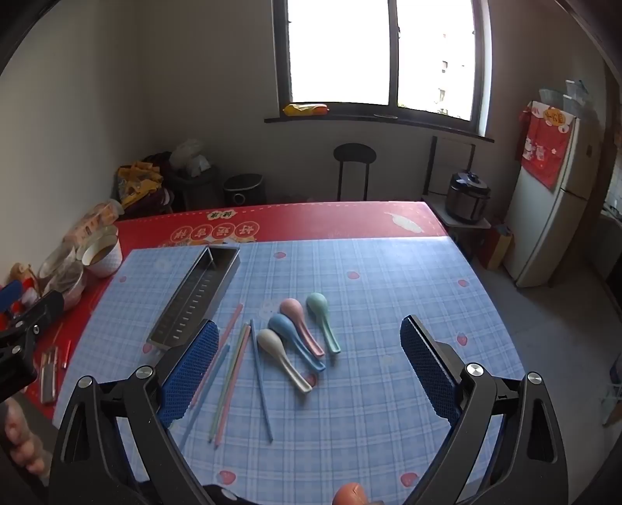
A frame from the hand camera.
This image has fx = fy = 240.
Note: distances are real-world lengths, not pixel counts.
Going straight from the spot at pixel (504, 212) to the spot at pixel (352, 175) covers 1.391 metres.
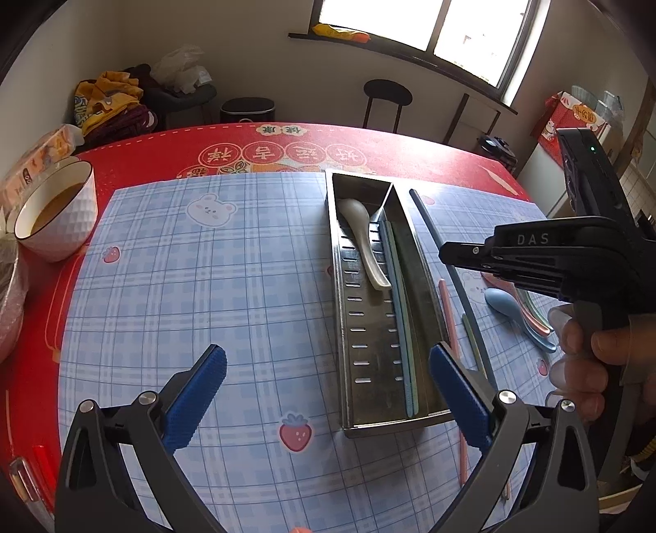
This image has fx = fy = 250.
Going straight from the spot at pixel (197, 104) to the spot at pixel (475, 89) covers 1.504 metres.
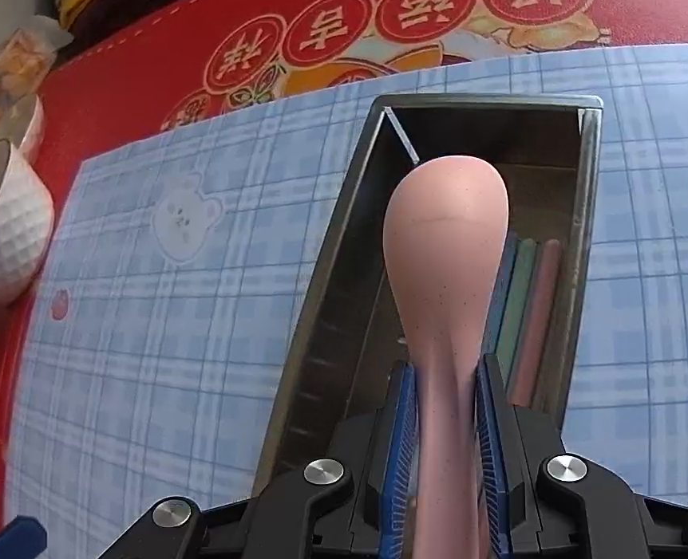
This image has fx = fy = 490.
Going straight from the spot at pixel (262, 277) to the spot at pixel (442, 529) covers 0.170 metres.
